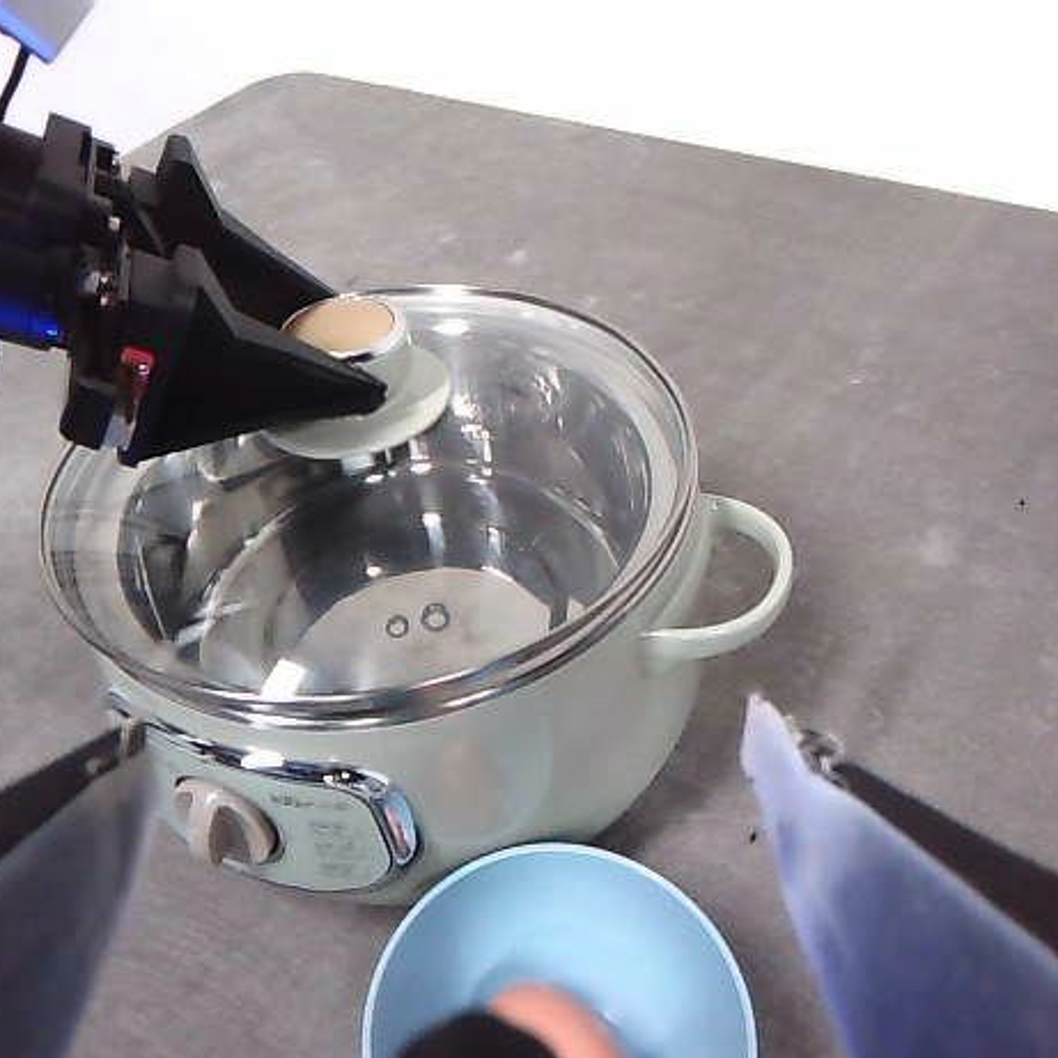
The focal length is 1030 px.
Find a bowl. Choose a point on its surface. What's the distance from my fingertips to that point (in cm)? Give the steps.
Where the fingertips would meet: at (460, 747), depth ≈ 13.4 cm
Bowl: at (444, 962), depth ≈ 36.1 cm
Forward = object depth − fingertip depth = 36.1 − 13.4 = 22.7 cm
Right of the fingertips ≈ -0.6 cm
Down from the fingertips ≈ 11.9 cm
Distance = √(forward² + right² + down²) = √(22.7² + (-0.6)² + 11.9²) = 25.6 cm
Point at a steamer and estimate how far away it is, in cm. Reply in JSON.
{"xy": [584, 735], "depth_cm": 34.3}
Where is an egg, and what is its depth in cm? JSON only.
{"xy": [563, 1027], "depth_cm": 33.3}
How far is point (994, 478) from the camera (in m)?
0.533
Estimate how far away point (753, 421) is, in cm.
58.9
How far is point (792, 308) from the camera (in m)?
0.657
